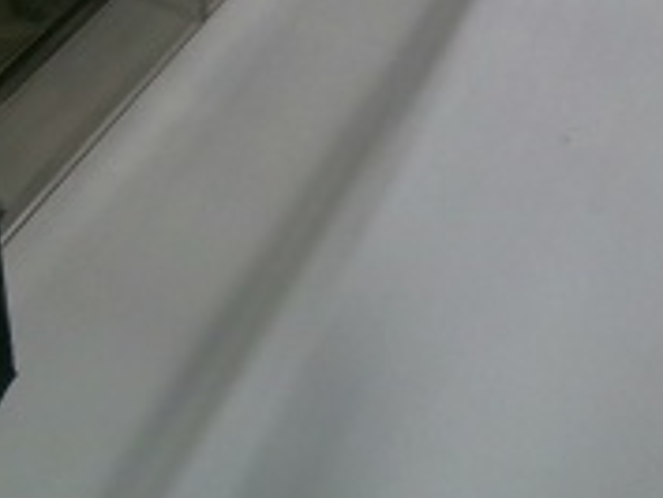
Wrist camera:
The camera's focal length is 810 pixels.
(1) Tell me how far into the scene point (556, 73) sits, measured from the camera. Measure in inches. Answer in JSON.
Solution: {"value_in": 9.5}
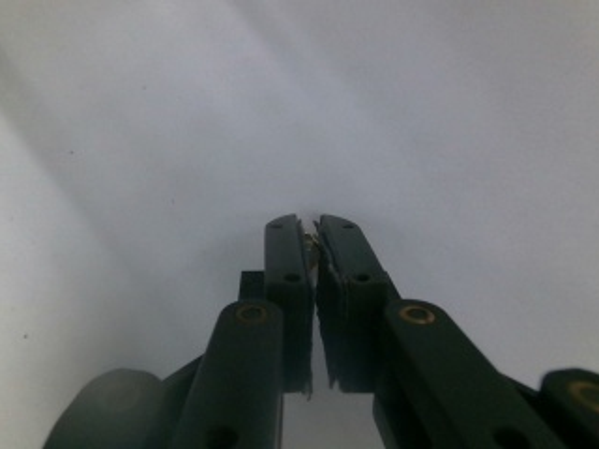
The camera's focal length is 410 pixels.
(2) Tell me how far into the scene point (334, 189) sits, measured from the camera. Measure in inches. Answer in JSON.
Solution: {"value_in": 4.4}
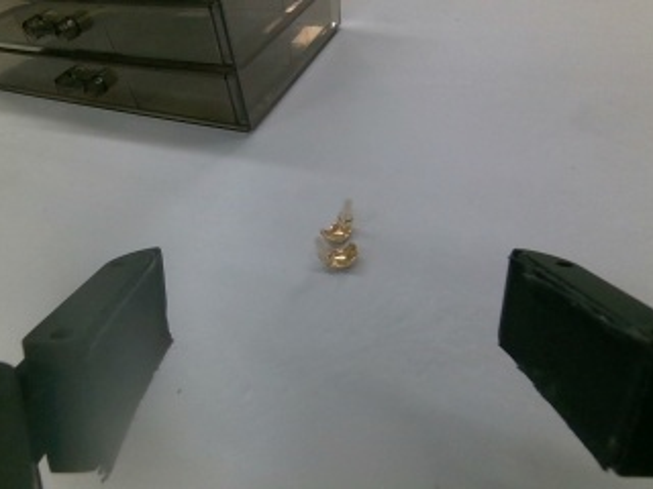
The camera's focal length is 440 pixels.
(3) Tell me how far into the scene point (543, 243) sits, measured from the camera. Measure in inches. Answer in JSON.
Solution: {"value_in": 6.8}
